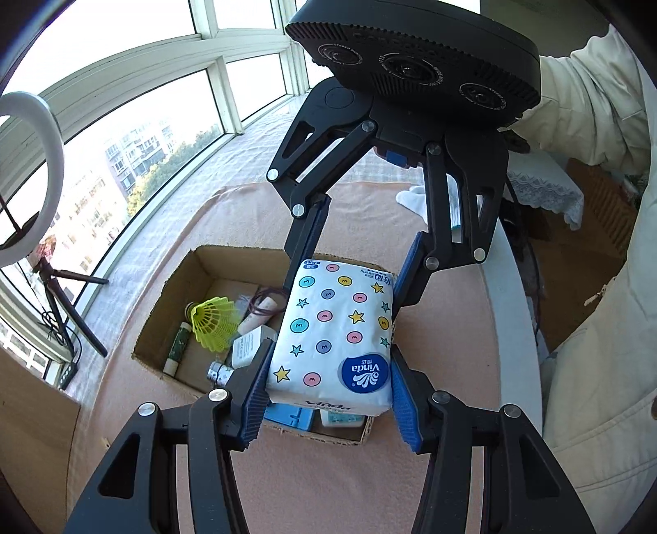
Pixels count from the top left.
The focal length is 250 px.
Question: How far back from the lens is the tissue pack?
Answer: 11.2 cm, roughly.

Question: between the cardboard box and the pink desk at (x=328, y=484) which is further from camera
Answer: The cardboard box is the farther one.

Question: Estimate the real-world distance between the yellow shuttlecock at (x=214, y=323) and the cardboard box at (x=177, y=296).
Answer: About 7.6 cm apart.

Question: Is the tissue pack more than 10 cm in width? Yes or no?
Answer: No

